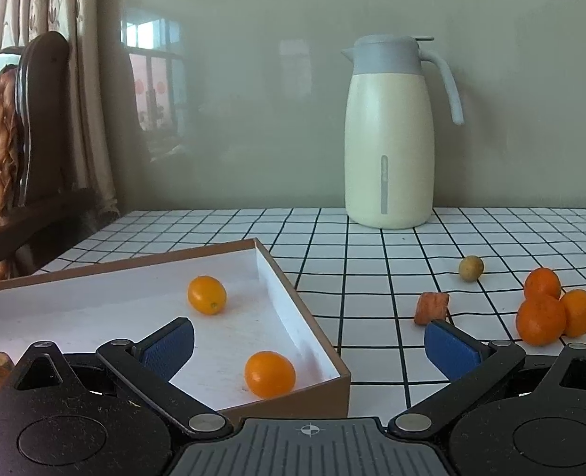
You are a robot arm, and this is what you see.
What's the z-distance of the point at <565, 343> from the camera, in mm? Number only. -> 211
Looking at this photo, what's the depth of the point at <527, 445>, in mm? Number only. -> 46
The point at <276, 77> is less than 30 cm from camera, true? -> no
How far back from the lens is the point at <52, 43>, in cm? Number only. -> 48.5
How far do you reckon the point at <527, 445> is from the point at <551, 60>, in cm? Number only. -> 68.4
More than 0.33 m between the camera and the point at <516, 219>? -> yes
